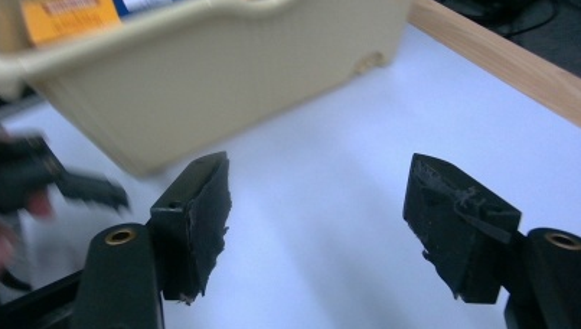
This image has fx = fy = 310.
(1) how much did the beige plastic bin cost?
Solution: the photo doesn't show a price, so i can't tell.
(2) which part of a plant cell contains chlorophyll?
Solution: the chloroplasts
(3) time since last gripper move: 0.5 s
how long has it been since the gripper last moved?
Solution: it's been 0.5 s since the gripper last moved.
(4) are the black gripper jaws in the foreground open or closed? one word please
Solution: open
(5) What's the z-distance of the box seen at (69, 7) from the camera? [centimeters]
Solution: 25.1 cm.
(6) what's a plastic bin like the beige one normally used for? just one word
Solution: storage
